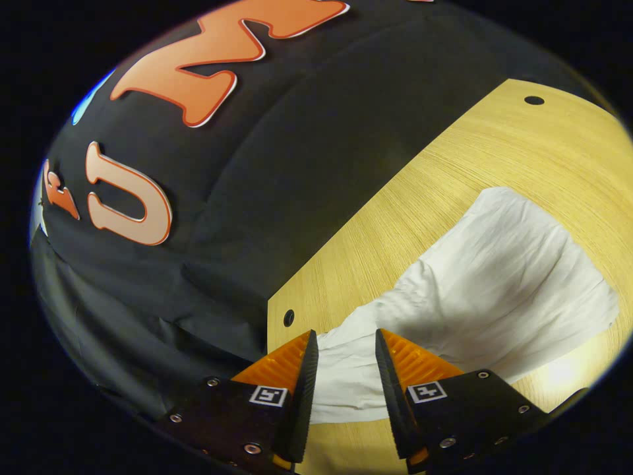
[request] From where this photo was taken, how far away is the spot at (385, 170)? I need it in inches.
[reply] 14.9 inches
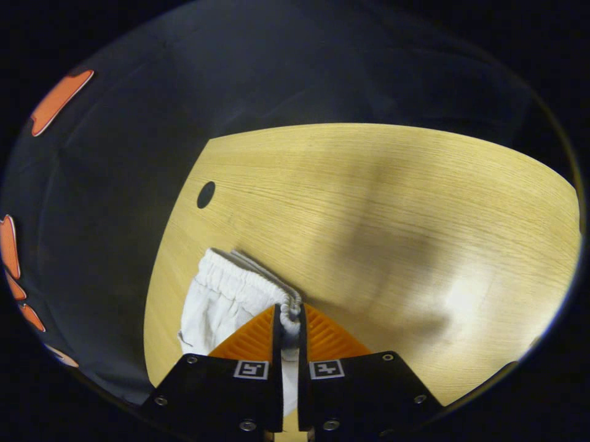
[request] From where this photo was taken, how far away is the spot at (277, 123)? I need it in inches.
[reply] 18.5 inches
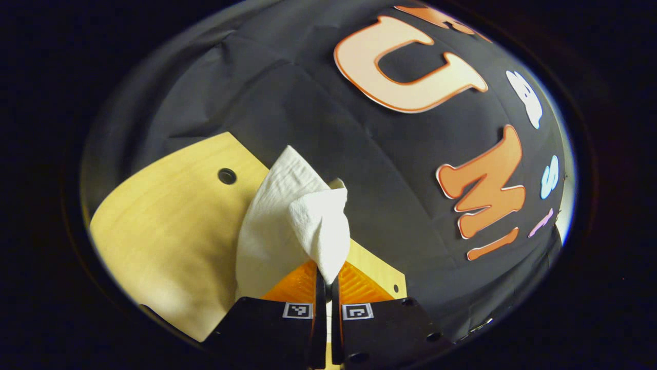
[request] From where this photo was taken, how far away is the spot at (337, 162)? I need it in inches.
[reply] 17.1 inches
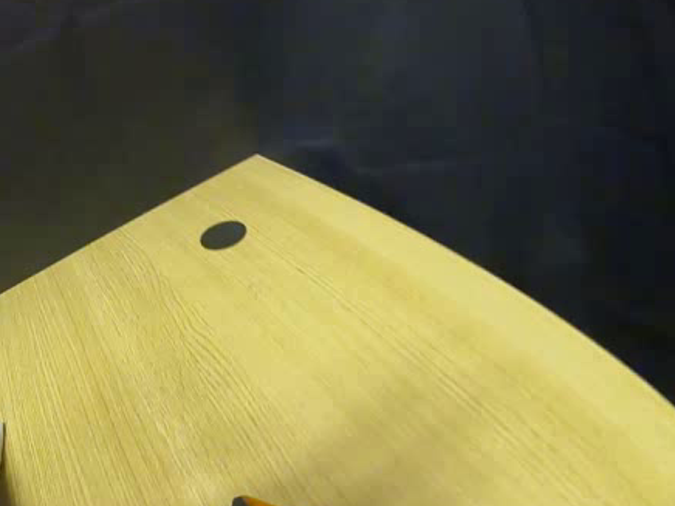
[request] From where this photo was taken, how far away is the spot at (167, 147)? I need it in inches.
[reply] 21.4 inches
